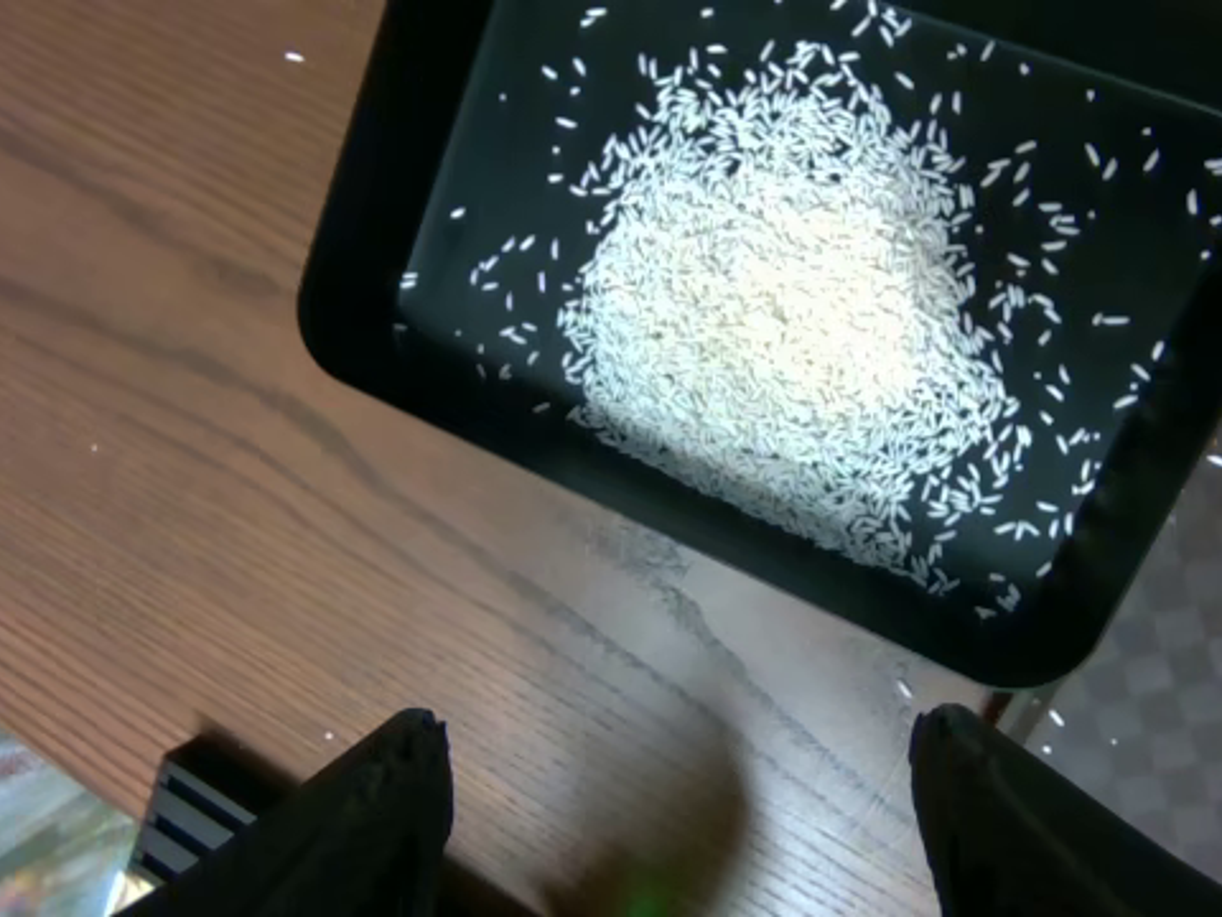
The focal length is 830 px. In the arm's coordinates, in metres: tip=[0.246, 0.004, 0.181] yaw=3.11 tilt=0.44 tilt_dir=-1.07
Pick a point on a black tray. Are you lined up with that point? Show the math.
Black tray: at (1218, 77)
Spot straight below the gripper: (799, 515)
Gap right in the picture ~ 0.115 m
Gap up in the picture ~ 0.131 m
Picture right, in the arm's axes = (cos(yaw), sin(yaw)) = (cos(3.11), sin(3.11)) = (-1.000, 0.032)
Picture up, in the arm's axes = (-sin(yaw), cos(yaw)) = (-0.032, -1.000)
Move = gap right * picture right + gap up * picture up = 0.115 * (-1.000, 0.032) + 0.131 * (-0.032, -1.000) = (-0.119, -0.127) m
Target = tip + move = (0.246, 0.004) + (-0.119, -0.127) = (0.127, -0.123) m
Distance to move = sqrt((-0.119)**2 + (-0.127)**2) = 0.174 m
Lined up (within 0.02 m)? 0.174 >= 0.02, so no
